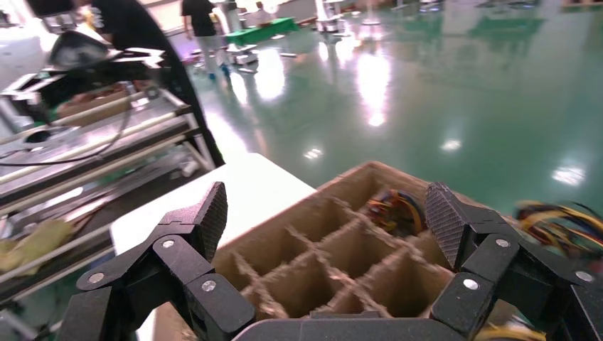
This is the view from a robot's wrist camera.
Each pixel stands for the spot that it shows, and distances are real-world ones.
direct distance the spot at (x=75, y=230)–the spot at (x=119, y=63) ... 1.7 meters
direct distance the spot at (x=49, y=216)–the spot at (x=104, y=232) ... 0.5 meters
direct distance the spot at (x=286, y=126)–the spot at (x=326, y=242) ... 3.1 meters
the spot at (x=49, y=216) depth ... 1.8 meters
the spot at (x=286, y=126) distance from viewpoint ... 3.4 meters
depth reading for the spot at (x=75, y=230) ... 1.6 meters
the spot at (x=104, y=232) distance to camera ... 1.6 meters
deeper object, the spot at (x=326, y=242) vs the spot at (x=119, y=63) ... the spot at (x=326, y=242)
